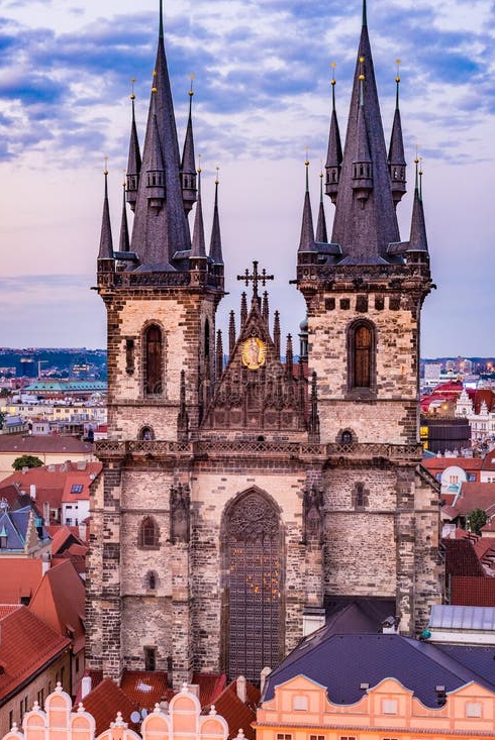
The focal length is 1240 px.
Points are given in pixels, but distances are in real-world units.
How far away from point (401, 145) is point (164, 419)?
18952 mm

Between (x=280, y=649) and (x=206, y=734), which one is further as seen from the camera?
(x=280, y=649)

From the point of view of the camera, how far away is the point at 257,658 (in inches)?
2449

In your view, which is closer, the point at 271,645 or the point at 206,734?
the point at 206,734

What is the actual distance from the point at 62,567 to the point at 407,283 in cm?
3087

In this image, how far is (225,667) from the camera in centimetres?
6252

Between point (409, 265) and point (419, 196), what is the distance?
11.9 ft

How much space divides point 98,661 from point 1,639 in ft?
16.8

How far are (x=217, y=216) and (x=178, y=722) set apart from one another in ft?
99.1

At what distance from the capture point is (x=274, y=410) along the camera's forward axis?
62.3 m

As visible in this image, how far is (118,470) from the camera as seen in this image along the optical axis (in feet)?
207

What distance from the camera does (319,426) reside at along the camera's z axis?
2424 inches

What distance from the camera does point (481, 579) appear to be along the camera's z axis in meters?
74.9

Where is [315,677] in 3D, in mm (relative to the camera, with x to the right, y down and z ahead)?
(2606, 11775, 47230)

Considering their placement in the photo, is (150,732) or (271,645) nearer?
(150,732)

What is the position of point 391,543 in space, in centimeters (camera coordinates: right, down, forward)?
(710, 857, 6108)

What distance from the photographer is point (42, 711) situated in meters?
47.6

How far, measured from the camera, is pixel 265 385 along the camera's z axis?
62.4 m

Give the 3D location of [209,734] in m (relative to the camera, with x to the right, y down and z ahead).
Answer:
(-1.43, 13.73, 46.46)

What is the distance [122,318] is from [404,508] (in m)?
17.4

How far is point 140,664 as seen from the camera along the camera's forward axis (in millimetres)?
62857
